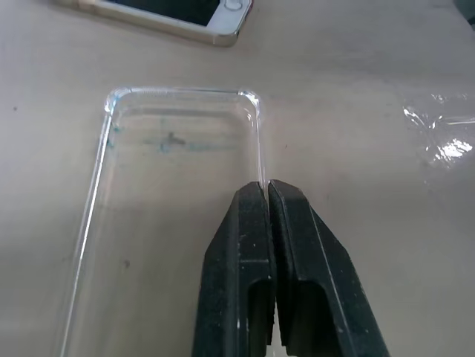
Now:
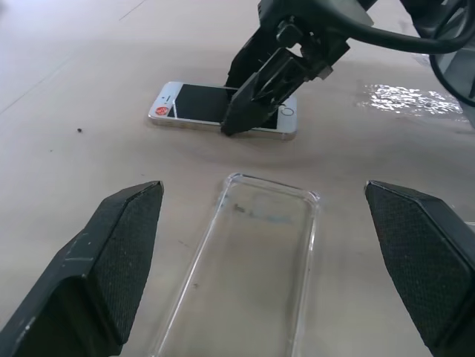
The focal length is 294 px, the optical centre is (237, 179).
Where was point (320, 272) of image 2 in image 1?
hidden
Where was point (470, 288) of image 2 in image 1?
on the gripper
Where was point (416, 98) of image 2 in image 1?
out of view
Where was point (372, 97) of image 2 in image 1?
out of view
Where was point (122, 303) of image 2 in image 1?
on the gripper
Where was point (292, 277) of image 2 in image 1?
hidden
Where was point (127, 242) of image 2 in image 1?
on the gripper
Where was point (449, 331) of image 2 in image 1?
on the gripper
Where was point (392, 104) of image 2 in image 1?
out of view
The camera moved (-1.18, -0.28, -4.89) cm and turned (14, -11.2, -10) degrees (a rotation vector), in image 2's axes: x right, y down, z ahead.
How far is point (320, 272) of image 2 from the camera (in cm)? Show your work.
In image 1: hidden, so can't triangulate
Depth by eye ≈ 13.7 cm
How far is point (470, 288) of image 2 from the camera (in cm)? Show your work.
In image 1: it moves with the camera, so can't triangulate
Depth by eye ≈ 5.5 cm
